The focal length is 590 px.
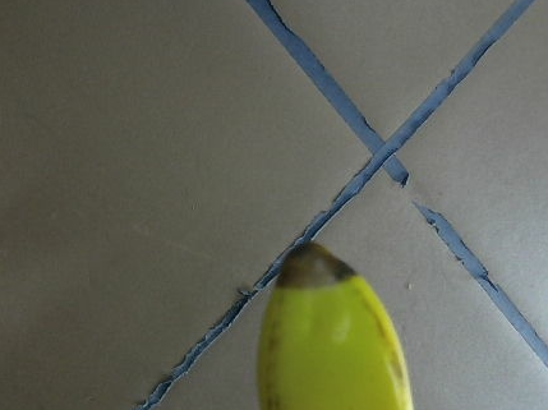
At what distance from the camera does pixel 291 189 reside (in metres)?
0.326

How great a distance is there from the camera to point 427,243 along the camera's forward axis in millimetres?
373

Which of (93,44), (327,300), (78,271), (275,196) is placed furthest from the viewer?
(275,196)

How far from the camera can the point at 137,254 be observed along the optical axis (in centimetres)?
30.3

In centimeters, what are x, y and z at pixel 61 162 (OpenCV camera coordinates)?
(-9.8, -2.0, 27.6)

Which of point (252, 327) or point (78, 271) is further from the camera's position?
point (252, 327)

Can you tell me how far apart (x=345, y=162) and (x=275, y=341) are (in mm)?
196

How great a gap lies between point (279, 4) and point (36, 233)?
0.161 m

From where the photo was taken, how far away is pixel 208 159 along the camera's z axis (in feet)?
0.992

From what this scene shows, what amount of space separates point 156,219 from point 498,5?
0.760ft

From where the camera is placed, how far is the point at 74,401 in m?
0.314

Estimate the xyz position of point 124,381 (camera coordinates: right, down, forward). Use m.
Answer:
(-0.079, 0.093, 0.321)

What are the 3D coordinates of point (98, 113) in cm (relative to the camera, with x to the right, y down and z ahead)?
(-8.1, -4.3, 27.5)

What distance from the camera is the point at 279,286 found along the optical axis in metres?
0.165

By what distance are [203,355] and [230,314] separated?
0.089ft

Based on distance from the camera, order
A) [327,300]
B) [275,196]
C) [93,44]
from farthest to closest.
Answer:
[275,196]
[93,44]
[327,300]

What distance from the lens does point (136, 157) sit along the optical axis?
0.945 ft

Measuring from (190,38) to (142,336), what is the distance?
0.510 ft

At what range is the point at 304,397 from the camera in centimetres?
14.2

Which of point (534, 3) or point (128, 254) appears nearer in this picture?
point (128, 254)

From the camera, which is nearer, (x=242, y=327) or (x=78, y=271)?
(x=78, y=271)

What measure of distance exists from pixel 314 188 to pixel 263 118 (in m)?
0.051

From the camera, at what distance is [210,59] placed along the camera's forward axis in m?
0.287
